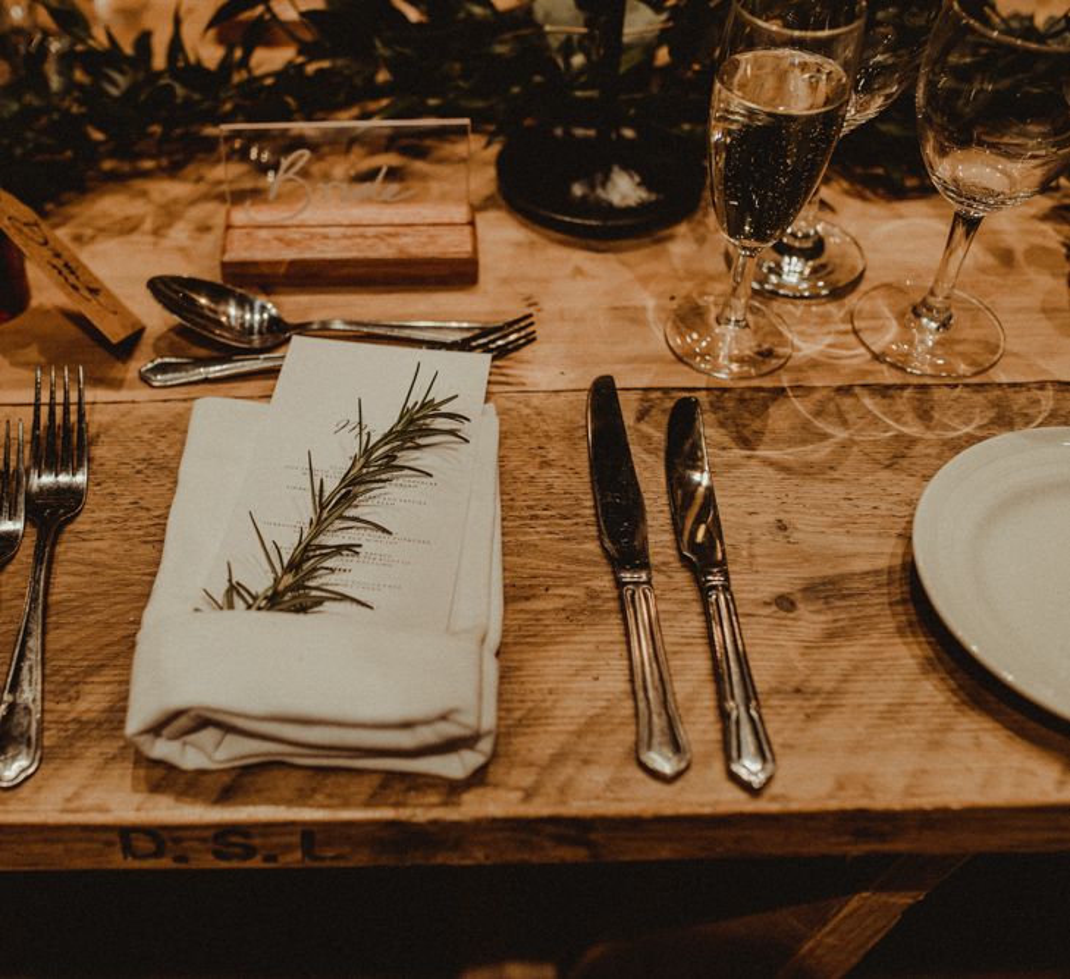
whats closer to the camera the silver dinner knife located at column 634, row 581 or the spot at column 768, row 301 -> The silver dinner knife located at column 634, row 581.
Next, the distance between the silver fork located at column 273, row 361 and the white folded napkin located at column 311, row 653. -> 211mm.
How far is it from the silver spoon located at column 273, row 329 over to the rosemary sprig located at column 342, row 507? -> 157mm.
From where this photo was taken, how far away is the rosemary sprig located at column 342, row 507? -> 625mm.
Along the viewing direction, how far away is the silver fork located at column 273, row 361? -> 721mm.
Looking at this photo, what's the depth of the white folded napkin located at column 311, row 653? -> 560mm.
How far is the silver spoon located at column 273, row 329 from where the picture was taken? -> 742mm.
